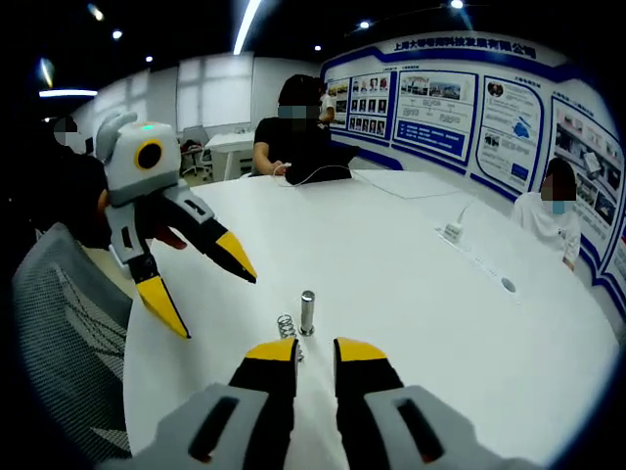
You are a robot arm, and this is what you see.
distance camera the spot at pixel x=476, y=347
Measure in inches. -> Depth: 6.8 inches.
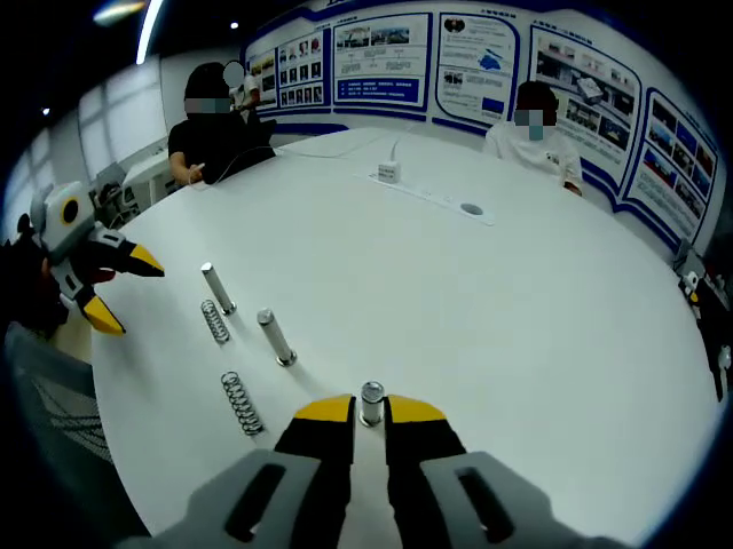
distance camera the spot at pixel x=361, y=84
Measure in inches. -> Depth: 74.9 inches.
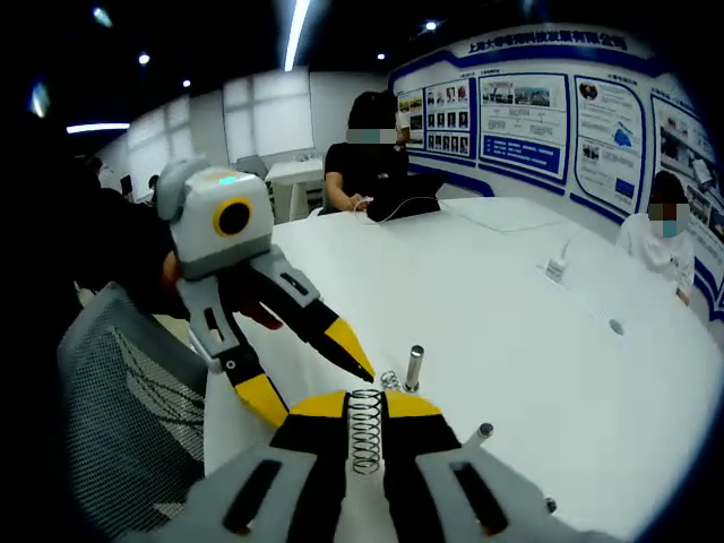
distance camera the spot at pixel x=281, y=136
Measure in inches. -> Depth: 141.7 inches.
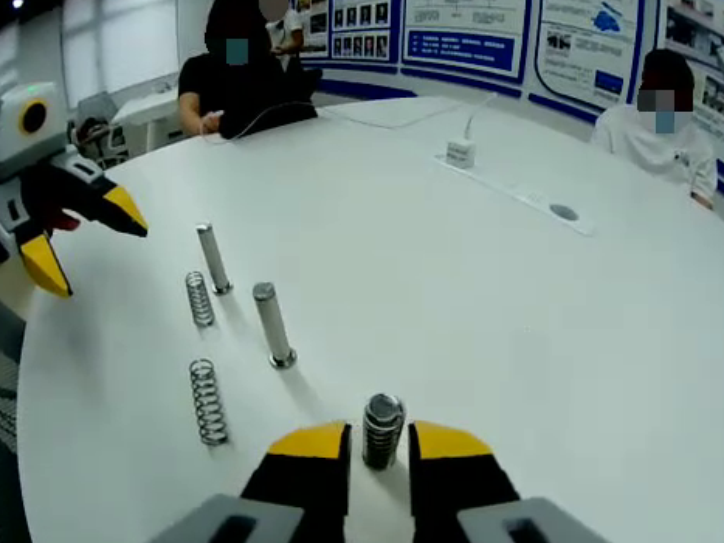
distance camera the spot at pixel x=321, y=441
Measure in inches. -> Depth: 3.4 inches.
